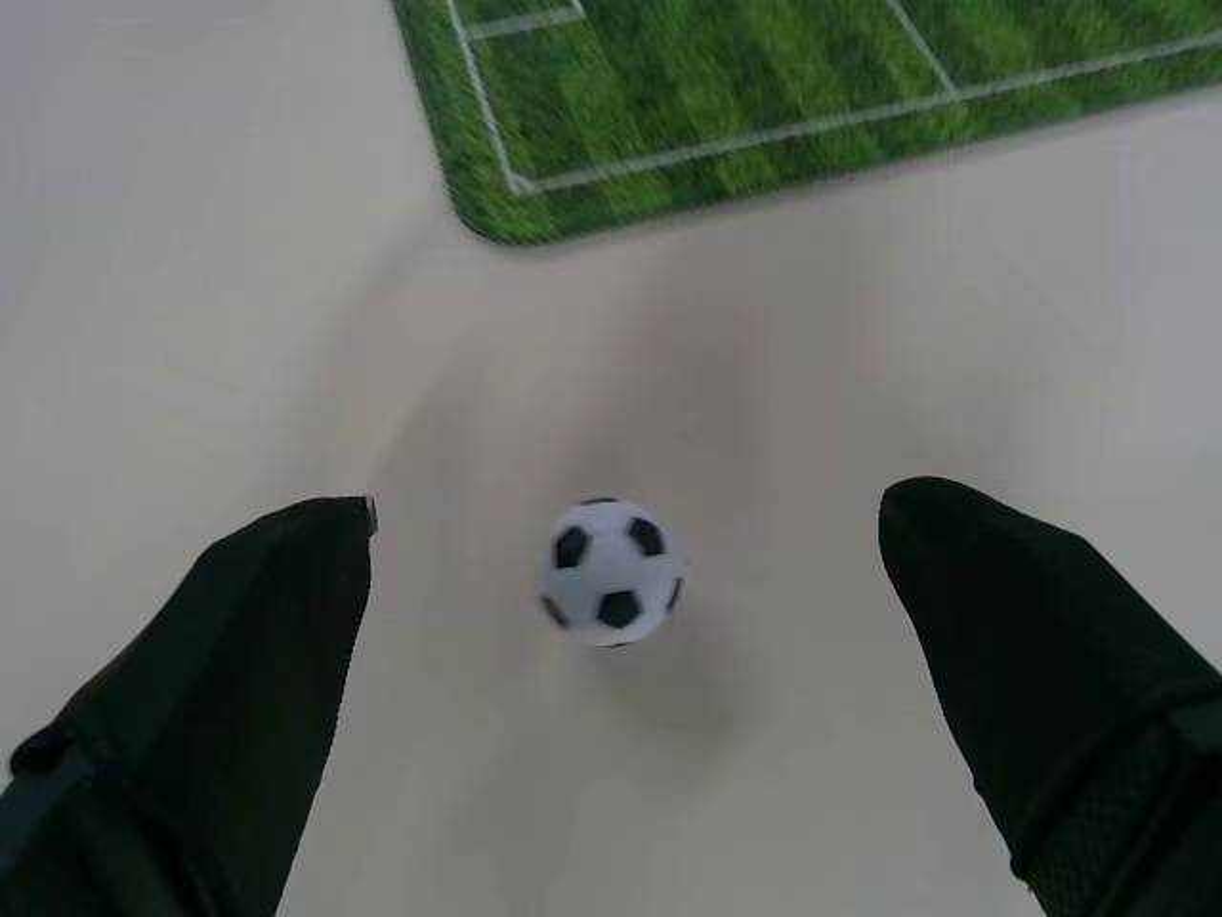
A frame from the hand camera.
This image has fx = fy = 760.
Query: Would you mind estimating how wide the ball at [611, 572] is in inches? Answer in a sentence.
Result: From the image, the width of the ball at [611, 572] is estimated at 0.8 in.
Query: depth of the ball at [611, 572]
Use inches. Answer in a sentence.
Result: The camera is separated from the ball at [611, 572] by 4.4 in.
